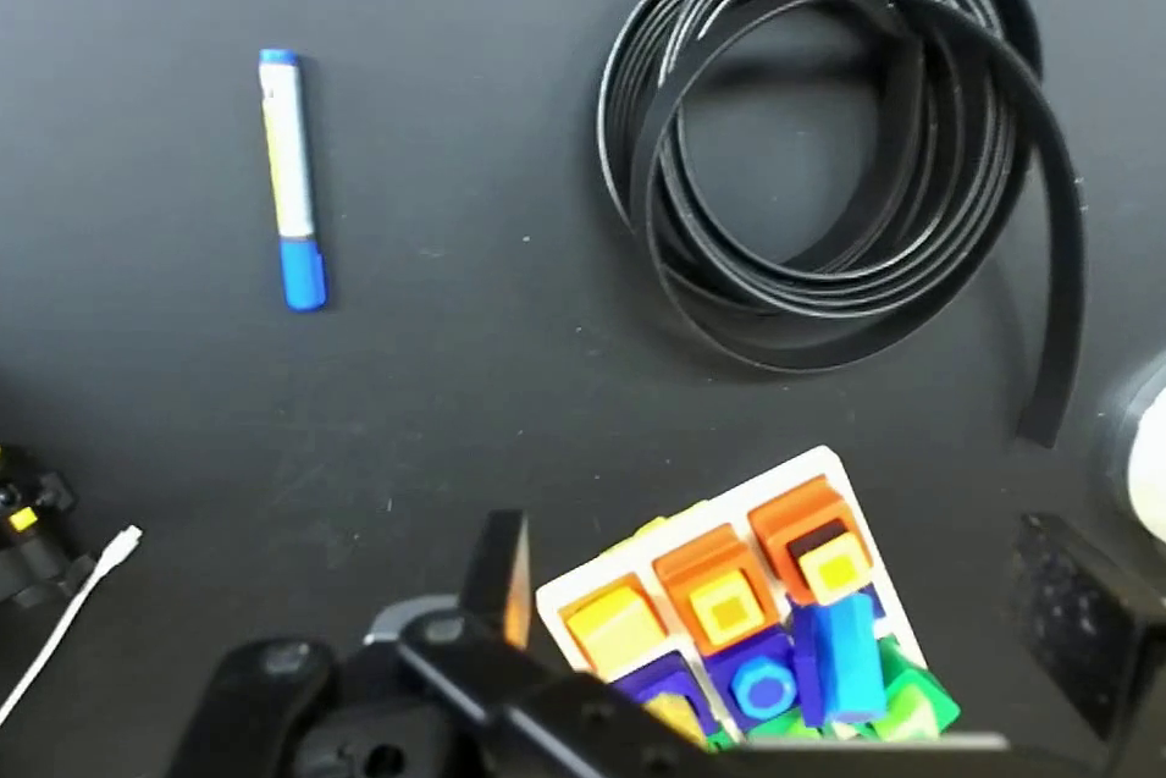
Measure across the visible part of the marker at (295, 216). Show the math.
True size ≈ 12.8 cm
Edges: (276, 49), (307, 310)
Size in the image = sqrt((307 - 276)^2 + (310 - 49)^2) = 263 px
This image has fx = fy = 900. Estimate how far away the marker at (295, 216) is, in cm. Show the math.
Depth = focal length * true size / size in the image = 900 * 12.8 / 263 = 43.8 cm
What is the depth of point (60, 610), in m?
0.535
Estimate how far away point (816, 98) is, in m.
0.494
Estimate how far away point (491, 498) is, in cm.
55.1
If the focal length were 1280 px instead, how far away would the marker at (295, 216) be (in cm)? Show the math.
Depth = focal length * true size / size in the image = 1280 * 12.8 / 263 = 62.3 cm
